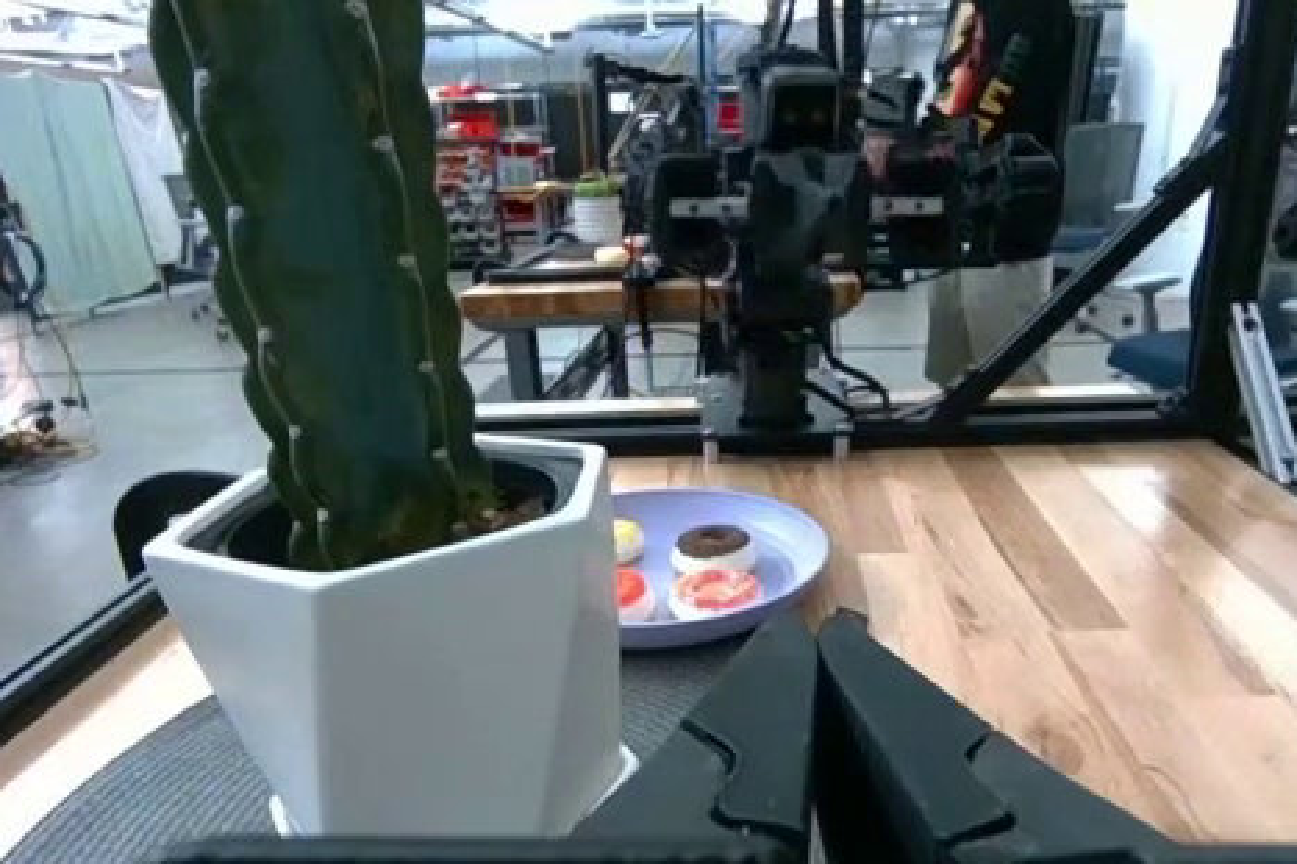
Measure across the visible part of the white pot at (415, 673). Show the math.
Real span ~ 12.7 cm
Opposite edges: (197, 657), (618, 629)
Span in the image = sqrt((618 - 197)**2 + (657 - 629)**2) = 422 px
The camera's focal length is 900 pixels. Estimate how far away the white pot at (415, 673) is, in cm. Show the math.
Distance from the camera = focal length * real span / span in the image = 900 * 12.7 / 422 = 27.1 cm
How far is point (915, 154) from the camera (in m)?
0.571
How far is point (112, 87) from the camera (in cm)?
395.6
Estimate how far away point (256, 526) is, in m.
0.291
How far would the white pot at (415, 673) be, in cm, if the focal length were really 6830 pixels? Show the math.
Distance from the camera = focal length * real span / span in the image = 6830 * 12.7 / 422 = 205.5 cm
